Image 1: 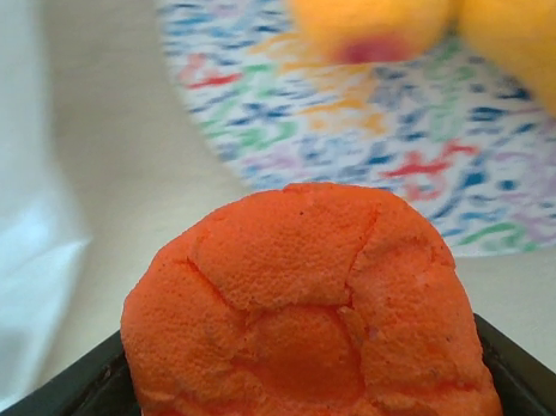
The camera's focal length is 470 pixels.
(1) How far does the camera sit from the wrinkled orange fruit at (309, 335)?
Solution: Approx. 3.0 inches.
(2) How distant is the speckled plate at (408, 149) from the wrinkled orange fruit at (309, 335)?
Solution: Approx. 5.1 inches.
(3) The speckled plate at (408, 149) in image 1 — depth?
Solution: Approx. 7.4 inches.
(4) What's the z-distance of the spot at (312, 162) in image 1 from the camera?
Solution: Approx. 7.7 inches.
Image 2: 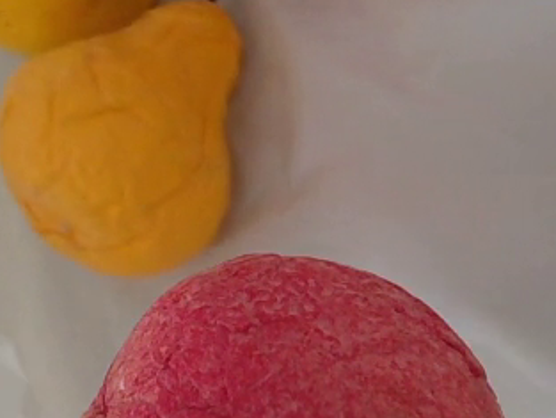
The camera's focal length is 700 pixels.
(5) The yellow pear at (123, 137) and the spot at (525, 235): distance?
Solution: Approx. 4.2 inches.
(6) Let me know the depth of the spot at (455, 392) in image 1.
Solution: Approx. 2.8 inches.
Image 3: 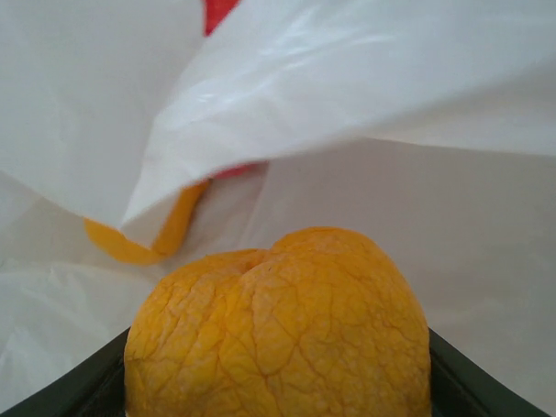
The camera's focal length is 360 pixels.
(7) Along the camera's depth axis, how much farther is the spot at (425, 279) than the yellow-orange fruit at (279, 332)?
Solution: Approx. 4.1 inches.
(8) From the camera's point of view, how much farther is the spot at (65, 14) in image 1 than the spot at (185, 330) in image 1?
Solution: Approx. 6.6 inches.
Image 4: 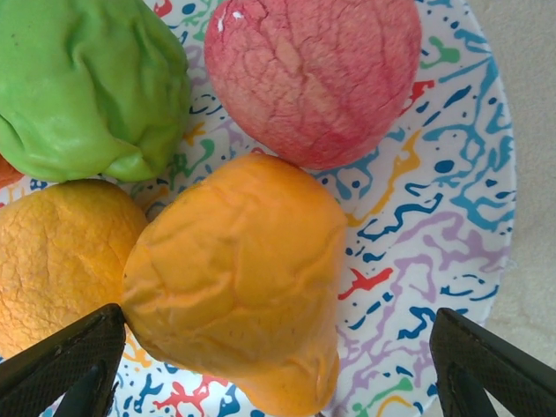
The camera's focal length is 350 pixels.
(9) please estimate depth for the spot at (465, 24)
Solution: Approx. 4.5 inches.
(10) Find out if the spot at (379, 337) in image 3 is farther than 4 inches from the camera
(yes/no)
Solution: No.
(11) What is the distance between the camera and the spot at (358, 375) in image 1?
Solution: Approx. 2.9 inches.
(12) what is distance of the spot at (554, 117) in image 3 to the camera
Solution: Approx. 6.0 inches.
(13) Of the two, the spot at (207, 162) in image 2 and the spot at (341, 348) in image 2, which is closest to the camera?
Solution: The spot at (341, 348) in image 2.
